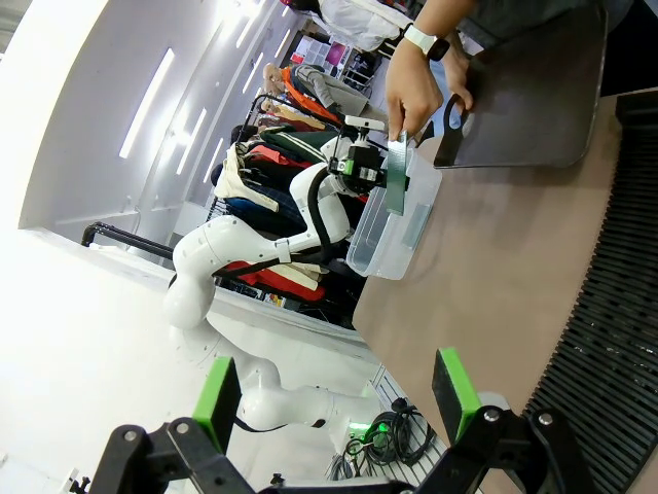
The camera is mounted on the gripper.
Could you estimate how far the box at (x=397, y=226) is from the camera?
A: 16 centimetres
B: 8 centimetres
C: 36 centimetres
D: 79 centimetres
D
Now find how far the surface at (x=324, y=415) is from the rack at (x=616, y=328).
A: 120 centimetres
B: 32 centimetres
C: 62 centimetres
C
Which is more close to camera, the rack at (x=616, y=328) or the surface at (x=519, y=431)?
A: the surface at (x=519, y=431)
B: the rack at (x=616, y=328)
A
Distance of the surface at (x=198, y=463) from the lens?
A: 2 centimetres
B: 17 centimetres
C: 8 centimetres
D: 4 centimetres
C
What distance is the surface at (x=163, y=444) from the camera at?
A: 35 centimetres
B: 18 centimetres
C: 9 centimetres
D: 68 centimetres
C
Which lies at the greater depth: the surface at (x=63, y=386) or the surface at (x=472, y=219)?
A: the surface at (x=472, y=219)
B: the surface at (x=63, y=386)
B
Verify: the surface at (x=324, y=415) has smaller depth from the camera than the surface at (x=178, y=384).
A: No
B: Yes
B
